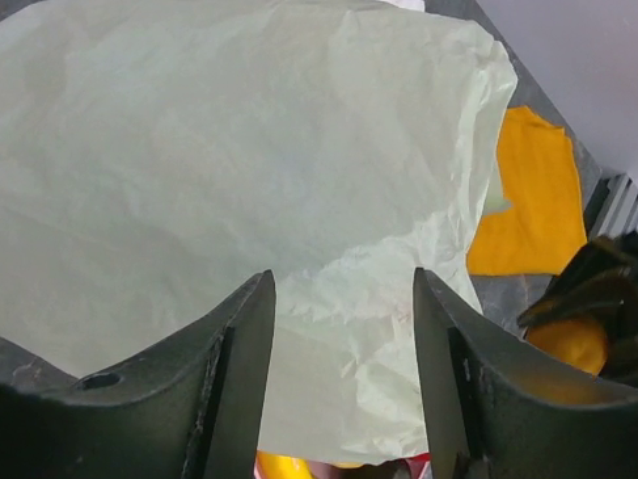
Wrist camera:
TCP approach distance the yellow fruit located at (290, 477)	2.1 cm
the yellow fruit located at (290, 477) sideways correction	Left: 4.5 cm
